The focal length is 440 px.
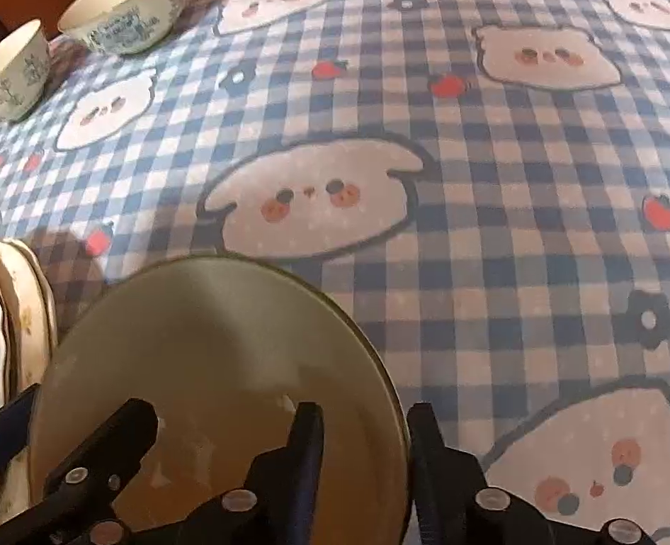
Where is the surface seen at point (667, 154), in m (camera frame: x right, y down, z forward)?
(0.192, -0.074, 0.194)

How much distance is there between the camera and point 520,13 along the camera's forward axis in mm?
267

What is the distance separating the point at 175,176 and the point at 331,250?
0.381 ft

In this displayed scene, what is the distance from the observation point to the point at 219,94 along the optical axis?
10.87 inches

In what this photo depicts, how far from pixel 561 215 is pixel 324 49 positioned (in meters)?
0.195

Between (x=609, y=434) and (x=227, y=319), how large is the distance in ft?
0.513

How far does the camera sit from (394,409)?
0.100 meters

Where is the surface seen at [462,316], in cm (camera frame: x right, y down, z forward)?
(5.4, 1.8, 18.0)

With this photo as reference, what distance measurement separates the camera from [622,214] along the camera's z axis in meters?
0.184

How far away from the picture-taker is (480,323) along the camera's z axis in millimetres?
177

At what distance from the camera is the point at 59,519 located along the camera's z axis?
0.074 meters

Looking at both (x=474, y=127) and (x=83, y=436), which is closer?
(x=83, y=436)

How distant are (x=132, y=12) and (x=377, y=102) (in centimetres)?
20.9

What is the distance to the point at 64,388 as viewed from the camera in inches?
5.06

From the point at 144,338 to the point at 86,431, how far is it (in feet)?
0.133

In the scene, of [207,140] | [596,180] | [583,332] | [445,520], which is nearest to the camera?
[445,520]

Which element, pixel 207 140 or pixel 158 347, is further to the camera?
pixel 207 140

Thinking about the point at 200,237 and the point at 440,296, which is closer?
the point at 440,296

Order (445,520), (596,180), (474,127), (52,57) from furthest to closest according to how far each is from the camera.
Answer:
(52,57) → (474,127) → (596,180) → (445,520)

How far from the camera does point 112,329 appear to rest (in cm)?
13.8

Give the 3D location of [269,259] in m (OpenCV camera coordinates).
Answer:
(-0.032, -0.006, 0.210)

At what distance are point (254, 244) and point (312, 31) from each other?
0.184 m

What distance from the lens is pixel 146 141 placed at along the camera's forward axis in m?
0.271
